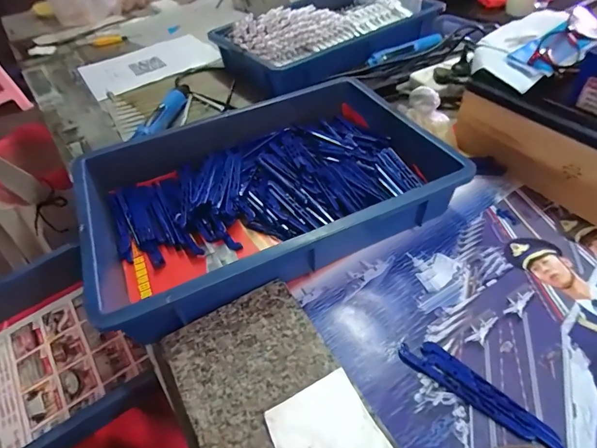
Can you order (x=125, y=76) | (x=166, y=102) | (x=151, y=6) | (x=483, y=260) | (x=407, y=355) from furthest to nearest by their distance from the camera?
(x=151, y=6)
(x=125, y=76)
(x=166, y=102)
(x=483, y=260)
(x=407, y=355)

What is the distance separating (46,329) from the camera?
590mm

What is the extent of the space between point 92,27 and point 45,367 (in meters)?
1.018

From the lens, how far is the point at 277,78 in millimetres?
674

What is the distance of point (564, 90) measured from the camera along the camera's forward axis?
1.328 feet

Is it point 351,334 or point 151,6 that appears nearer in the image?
point 351,334

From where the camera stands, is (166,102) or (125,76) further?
(125,76)

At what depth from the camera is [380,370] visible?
34.9cm

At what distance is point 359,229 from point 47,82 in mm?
862

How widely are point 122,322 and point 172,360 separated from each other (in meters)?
0.060

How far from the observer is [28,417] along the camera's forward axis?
50.9 centimetres

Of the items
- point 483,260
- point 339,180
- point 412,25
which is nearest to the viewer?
point 483,260

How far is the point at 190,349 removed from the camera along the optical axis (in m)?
0.350

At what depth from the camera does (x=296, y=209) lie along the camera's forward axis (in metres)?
0.476

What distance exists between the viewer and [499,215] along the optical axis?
471mm

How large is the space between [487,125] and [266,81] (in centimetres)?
38.2

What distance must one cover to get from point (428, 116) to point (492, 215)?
0.169 metres

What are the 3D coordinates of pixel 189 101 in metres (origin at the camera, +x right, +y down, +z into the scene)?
(-0.217, -0.243, 0.737)

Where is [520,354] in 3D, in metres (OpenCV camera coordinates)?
(0.209, 0.124, 0.350)

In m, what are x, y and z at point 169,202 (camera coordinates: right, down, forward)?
(-0.175, -0.029, 0.502)

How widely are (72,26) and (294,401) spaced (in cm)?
129.4

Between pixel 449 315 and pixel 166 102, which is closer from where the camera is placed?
pixel 449 315

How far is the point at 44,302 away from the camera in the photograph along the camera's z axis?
24.38 inches
